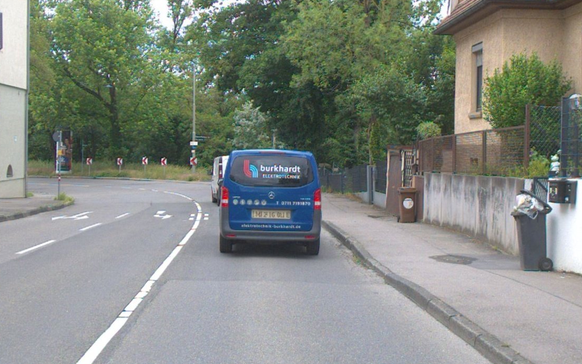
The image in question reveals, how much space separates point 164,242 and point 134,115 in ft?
184

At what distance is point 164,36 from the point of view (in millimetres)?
78320

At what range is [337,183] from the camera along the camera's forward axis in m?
41.4

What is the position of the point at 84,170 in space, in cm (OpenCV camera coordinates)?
(-1800, -94, 7376)

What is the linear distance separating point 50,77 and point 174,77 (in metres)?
15.1

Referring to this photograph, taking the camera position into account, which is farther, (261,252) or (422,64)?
(422,64)

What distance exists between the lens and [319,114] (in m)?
47.4

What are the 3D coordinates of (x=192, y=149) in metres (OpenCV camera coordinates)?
(-8.44, -2.65, 72.52)

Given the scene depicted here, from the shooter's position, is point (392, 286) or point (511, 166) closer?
point (392, 286)

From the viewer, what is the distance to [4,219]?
2439cm

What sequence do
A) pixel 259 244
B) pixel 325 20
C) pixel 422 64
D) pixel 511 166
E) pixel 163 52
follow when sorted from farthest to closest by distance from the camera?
pixel 163 52 → pixel 325 20 → pixel 422 64 → pixel 511 166 → pixel 259 244

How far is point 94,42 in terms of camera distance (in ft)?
219

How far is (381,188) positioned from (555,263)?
17.5 m

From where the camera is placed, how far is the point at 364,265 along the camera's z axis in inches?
561

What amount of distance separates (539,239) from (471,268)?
1.09m

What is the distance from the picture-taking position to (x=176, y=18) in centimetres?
7815

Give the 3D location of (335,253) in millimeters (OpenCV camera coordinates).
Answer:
(831, 1273, 15894)

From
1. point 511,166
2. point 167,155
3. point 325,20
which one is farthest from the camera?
point 167,155

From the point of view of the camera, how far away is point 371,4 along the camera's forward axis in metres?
35.9

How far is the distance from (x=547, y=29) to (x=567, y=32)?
0.47 metres

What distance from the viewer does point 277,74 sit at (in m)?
46.5

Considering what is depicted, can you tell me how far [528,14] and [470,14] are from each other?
73.6 inches

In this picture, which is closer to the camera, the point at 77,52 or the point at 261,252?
the point at 261,252
